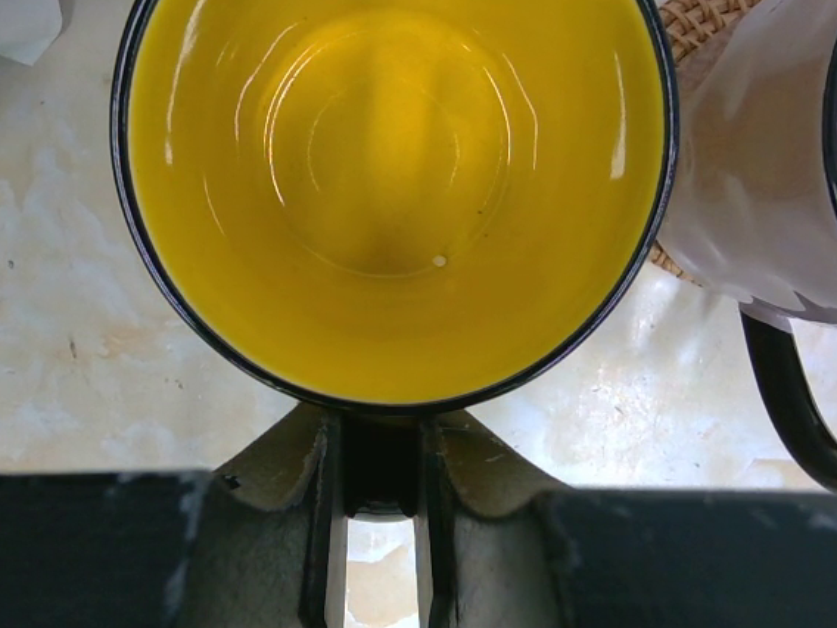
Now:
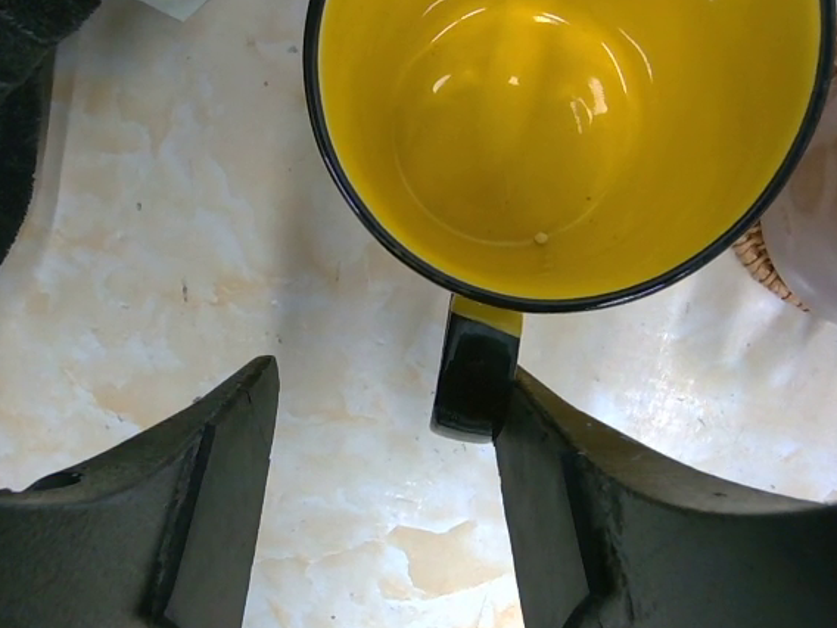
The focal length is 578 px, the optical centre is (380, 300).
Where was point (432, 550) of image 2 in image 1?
[369, 581]
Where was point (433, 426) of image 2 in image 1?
moved
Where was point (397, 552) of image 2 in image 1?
hidden
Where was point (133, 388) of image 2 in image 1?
[31, 457]
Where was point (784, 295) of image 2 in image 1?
[678, 273]
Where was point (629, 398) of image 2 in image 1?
[545, 397]
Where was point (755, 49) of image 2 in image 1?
[575, 36]
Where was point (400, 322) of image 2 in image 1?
hidden
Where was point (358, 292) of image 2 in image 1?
hidden
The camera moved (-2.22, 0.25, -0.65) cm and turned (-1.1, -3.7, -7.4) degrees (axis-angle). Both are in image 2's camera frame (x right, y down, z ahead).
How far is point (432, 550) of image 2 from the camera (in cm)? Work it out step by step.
Same point in image 1: (369, 581)
Lens distortion: small
Without the rotation = (369, 581) rotated by (1.1, 3.7, 7.4) degrees = (371, 566)
Disparity in x = 371 - 432 = -61 px
Pixels from centre = 371 - 380 = -9 px
Depth = (focal length × move right - pixels from centre × move ahead) / disparity = (578 × (-2.22) - (-9) × (-0.65)) / (-61) = (-1283.16 - 5.85) / (-61) = -1289.01 / (-61) = 21.1 cm
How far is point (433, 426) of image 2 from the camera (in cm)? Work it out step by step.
Same point in image 1: it moved, so can't triangulate
Depth ≈ 12.5 cm
